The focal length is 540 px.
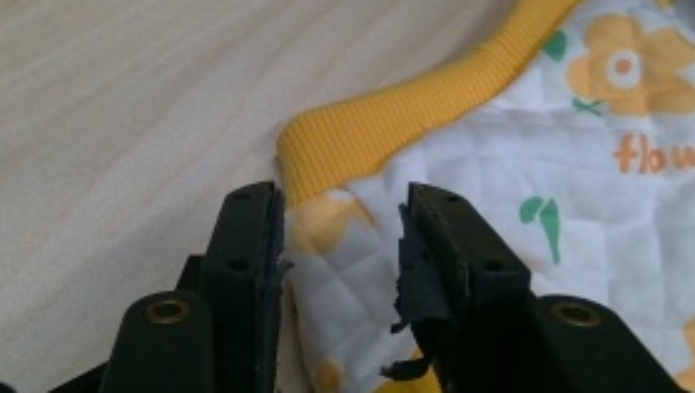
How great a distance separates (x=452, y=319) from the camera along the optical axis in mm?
77

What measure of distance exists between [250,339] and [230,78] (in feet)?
0.297

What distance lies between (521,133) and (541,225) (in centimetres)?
2.2

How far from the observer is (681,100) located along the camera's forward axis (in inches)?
5.21

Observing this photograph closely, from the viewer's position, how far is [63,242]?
0.394 ft

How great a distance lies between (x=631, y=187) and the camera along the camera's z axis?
12.6 centimetres

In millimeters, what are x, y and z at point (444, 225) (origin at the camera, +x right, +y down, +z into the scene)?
(15, 4, 85)

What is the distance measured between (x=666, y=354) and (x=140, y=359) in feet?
0.359

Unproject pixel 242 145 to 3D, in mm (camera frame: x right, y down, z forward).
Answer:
(-27, -13, 139)

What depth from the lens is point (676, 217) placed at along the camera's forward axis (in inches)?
4.96

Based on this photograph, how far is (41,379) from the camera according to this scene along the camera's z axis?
109 millimetres

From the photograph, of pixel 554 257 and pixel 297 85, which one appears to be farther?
pixel 297 85

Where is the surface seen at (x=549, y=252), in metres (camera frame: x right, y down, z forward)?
(0.043, 0.012, 0.120)

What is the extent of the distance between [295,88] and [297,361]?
2.86 inches

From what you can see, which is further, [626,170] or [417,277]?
[626,170]

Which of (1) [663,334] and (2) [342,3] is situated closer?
(1) [663,334]

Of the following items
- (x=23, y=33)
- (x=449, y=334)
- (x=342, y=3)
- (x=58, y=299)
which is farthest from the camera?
(x=342, y=3)

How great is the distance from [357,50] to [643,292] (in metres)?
0.094

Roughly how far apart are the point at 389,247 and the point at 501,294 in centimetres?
4.3

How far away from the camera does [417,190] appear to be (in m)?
0.098

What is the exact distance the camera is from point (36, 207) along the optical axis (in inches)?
4.77

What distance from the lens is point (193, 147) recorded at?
13.6 cm

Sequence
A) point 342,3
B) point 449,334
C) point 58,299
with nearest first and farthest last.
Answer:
point 449,334, point 58,299, point 342,3
